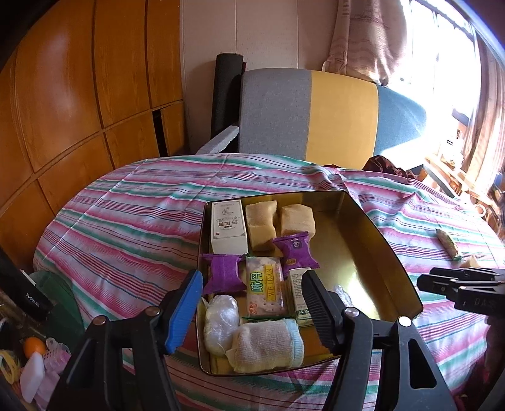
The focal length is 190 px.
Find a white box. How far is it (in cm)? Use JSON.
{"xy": [229, 231], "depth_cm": 28.1}
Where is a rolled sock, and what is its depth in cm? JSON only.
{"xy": [268, 345], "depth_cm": 16.2}
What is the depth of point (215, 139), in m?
0.827
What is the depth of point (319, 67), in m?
0.876
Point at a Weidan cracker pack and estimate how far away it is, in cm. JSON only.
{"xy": [265, 291], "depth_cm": 23.3}
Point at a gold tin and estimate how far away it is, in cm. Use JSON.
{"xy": [363, 240], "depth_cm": 30.9}
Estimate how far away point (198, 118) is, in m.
1.251
